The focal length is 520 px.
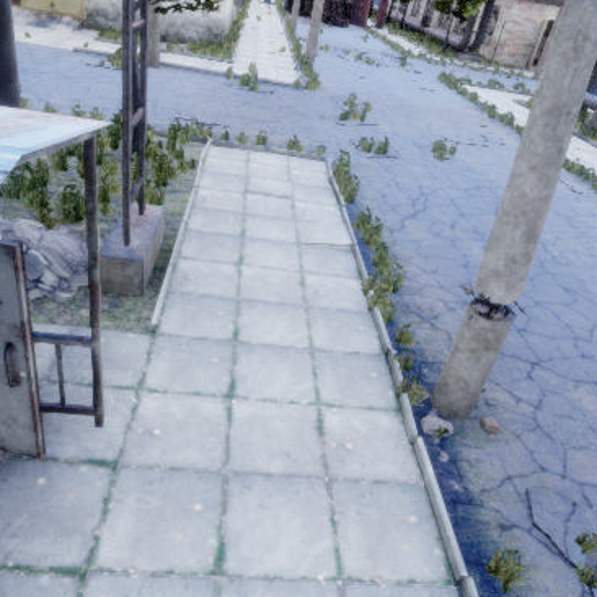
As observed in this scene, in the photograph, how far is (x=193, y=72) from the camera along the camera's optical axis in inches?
794

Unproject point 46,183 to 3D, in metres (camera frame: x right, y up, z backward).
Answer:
(-4.64, 2.13, -9.52)

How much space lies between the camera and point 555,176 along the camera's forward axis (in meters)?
4.98

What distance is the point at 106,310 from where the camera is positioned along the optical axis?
6.82m

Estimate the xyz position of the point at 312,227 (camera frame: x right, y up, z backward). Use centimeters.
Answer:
(26, 137, -994)

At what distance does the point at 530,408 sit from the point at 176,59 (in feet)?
68.1

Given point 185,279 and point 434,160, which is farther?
point 434,160

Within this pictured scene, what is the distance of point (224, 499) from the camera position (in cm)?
482

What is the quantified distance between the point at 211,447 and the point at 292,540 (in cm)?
122

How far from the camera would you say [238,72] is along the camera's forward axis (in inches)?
855

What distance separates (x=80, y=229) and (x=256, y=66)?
18.1 meters

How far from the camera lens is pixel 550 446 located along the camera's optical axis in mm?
6140

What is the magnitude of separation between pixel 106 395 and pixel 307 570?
2.72m

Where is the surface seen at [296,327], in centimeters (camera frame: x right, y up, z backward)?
(-4, -38, -724)

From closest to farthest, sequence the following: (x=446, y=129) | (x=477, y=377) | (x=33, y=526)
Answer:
(x=33, y=526)
(x=477, y=377)
(x=446, y=129)

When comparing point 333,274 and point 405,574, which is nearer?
point 405,574

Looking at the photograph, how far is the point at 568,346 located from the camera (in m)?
8.02

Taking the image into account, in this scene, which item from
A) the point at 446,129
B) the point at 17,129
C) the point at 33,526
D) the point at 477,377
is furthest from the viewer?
the point at 446,129

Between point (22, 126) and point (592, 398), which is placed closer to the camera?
point (22, 126)

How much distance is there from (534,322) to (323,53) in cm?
2756

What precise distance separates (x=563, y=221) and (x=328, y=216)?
633 cm

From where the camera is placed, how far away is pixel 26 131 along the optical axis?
9.59 ft

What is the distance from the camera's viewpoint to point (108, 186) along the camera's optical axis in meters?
9.14
